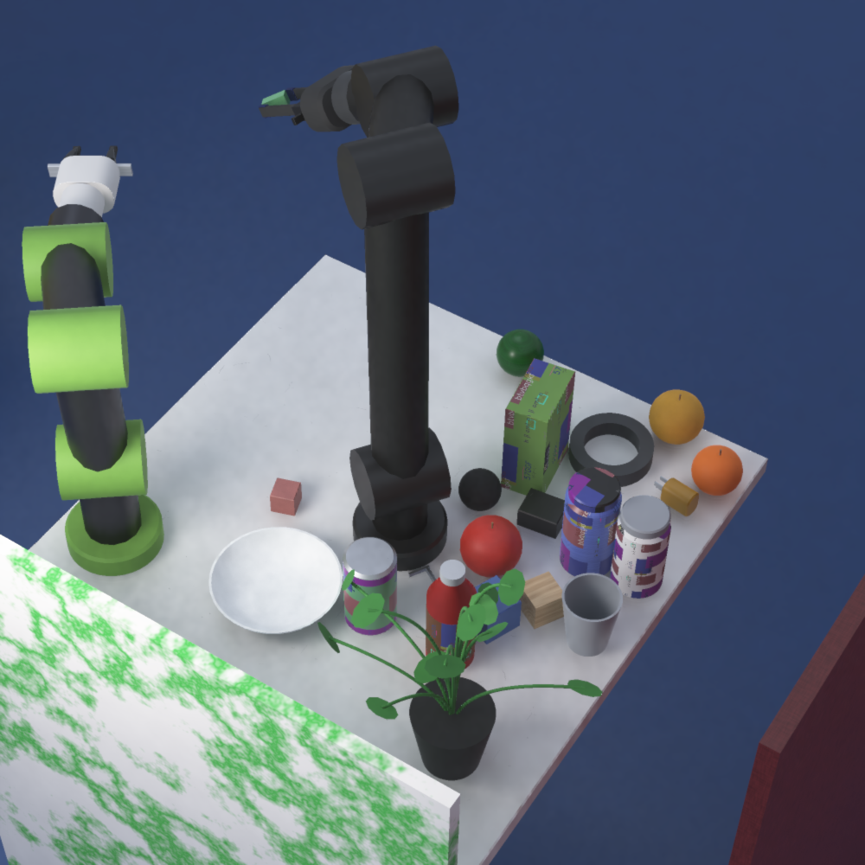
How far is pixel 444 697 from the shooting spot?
2241 mm

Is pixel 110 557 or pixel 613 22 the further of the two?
pixel 613 22

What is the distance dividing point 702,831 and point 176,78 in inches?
84.56

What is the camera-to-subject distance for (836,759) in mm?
2036

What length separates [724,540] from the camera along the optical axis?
348.8 centimetres

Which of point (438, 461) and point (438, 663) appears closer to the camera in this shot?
point (438, 663)

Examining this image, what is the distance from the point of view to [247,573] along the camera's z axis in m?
2.485

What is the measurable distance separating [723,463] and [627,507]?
0.693ft

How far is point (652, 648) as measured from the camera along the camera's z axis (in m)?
3.328

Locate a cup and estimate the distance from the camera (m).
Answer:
(590,612), 2.433 m

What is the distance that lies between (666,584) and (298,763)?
61.3 cm

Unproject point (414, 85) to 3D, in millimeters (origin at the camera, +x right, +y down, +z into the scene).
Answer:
(-20, -400, 2243)

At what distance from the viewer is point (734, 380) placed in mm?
3752

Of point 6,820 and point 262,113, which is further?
point 6,820

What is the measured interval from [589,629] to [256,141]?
6.961 feet

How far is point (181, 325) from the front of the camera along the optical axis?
3.832 meters

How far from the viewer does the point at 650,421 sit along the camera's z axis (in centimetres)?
263.4

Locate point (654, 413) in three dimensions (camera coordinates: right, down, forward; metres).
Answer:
(0.298, -0.025, 2.621)
